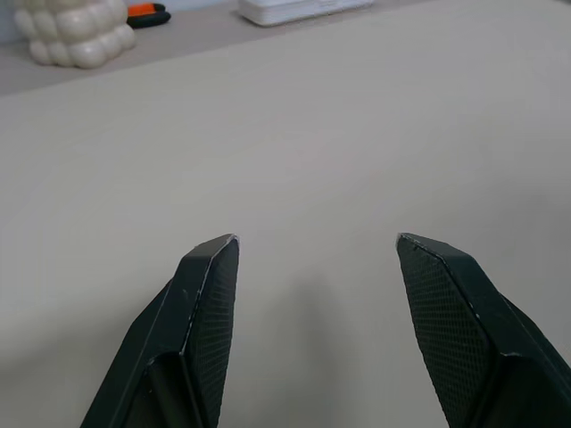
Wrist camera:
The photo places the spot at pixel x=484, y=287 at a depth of 2.7 in.
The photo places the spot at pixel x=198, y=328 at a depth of 2.5 in.
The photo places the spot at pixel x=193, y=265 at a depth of 3.0 in.
